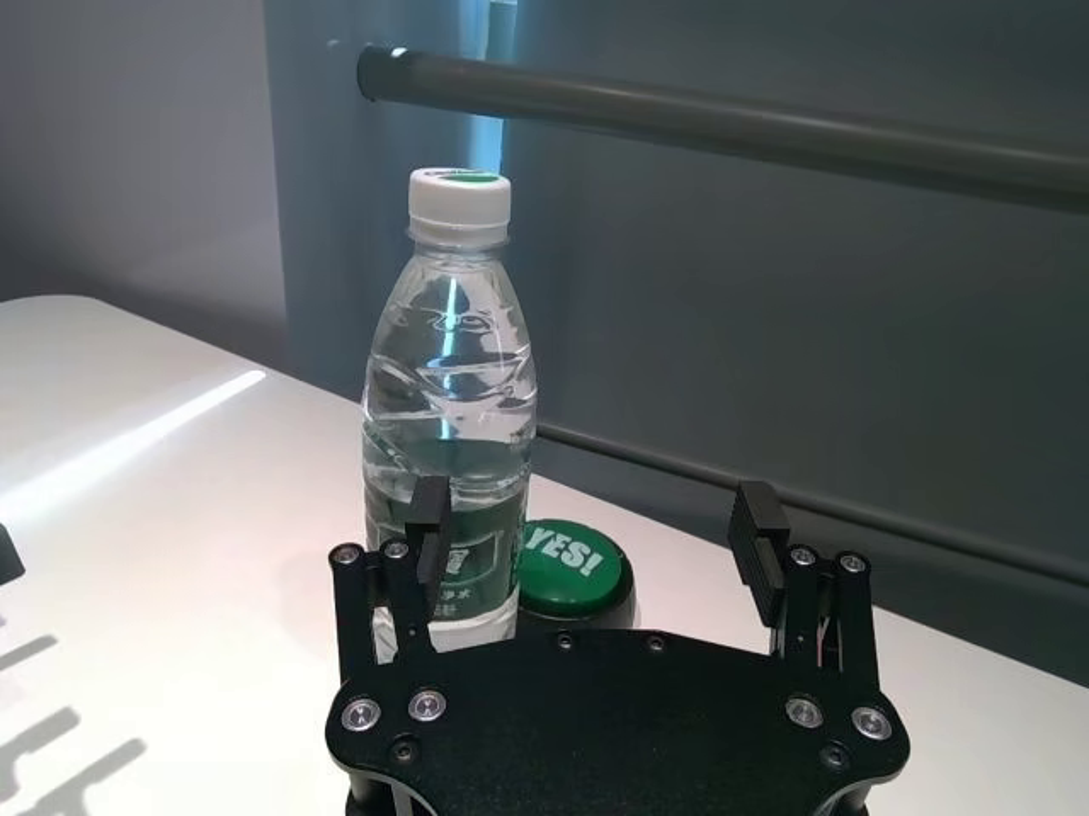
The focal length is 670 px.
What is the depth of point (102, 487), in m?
0.409
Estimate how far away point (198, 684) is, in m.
0.297
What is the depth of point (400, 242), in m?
0.782
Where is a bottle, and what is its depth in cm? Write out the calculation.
Position in the image: (451, 378)
Edge pixels: (363, 409), (535, 409)
Apparent span = 535 - 363 = 172 px
Actual span ≈ 6.0 cm
Depth = focal length × actual span / apparent span = 670 × 6.0 / 172 = 23.4 cm
